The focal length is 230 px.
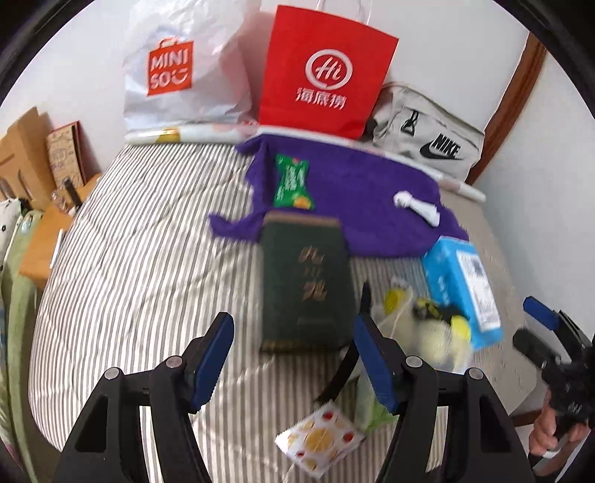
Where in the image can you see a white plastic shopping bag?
(186, 70)

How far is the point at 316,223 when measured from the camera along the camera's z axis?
21.6 centimetres

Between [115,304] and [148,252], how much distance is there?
73 mm

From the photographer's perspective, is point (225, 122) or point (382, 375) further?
point (225, 122)

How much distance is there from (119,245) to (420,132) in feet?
1.92

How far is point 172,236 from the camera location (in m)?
0.25

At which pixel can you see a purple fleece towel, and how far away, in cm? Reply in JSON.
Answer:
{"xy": [356, 193], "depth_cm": 34.8}

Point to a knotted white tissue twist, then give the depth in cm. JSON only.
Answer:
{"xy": [417, 206], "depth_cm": 34.4}

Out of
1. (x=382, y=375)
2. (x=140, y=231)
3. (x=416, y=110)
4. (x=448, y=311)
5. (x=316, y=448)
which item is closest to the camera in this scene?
(x=382, y=375)

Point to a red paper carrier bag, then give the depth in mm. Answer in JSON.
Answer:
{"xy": [327, 74], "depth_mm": 316}

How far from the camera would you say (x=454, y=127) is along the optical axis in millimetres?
382

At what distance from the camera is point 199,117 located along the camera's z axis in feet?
1.04

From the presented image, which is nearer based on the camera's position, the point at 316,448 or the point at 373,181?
the point at 316,448

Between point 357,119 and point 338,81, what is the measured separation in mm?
97

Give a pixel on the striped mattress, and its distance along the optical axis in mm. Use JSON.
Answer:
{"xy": [140, 242], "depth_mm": 233}

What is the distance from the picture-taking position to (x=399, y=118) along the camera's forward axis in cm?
39.4

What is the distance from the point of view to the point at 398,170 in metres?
0.39

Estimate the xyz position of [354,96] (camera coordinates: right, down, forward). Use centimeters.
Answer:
(12.0, -31.8, 35.3)

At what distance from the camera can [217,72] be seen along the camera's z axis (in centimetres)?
25.6

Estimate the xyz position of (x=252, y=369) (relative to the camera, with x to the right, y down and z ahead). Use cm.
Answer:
(-3.8, 10.3, 19.1)

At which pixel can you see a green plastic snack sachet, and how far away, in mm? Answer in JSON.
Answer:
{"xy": [292, 181], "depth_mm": 316}

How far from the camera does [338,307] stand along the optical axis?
0.17m

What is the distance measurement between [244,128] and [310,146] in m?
0.12
